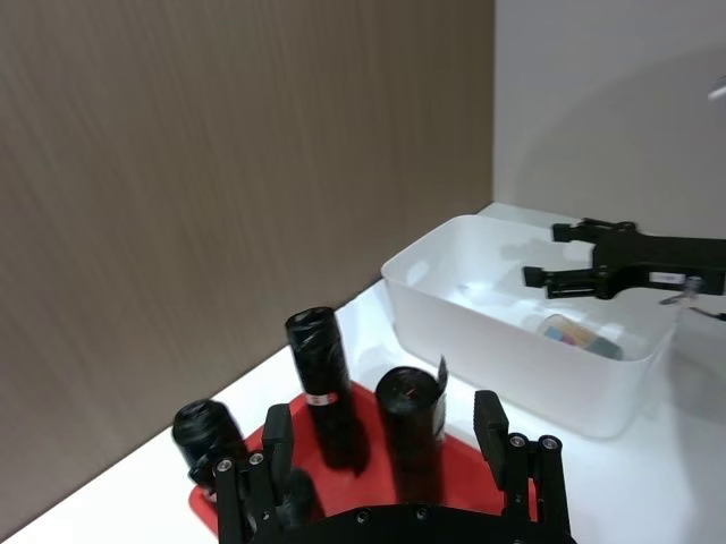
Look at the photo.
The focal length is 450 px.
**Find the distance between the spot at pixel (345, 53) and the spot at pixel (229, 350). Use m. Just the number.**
0.405

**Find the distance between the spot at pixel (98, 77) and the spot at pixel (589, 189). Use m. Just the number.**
0.753

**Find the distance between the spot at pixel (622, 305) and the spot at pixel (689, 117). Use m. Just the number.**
0.321

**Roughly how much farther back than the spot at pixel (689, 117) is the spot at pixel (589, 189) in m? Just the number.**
0.153

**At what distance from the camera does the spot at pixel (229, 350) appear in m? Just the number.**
0.563

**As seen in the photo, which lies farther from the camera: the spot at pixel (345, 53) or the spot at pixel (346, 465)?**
spot at pixel (345, 53)

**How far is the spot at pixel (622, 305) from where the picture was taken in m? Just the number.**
0.539

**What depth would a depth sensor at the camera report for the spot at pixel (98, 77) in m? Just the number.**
0.385

